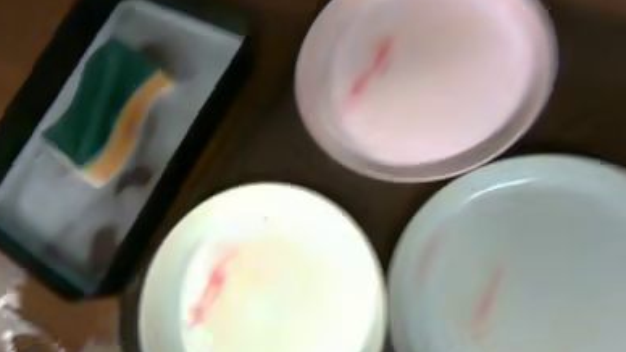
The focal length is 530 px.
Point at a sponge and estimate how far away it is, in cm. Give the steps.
Location: (94, 133)
Opposite edges: (74, 166), (141, 54)
Span in the image = sqrt((141 - 74)^2 + (166 - 54)^2) = 131 px
True span ≈ 11.6 cm
Depth = focal length * true span / span in the image = 530 * 11.6 / 131 = 46.9 cm
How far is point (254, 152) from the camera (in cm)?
43.8
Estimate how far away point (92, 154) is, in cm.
45.6
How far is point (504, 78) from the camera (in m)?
0.395
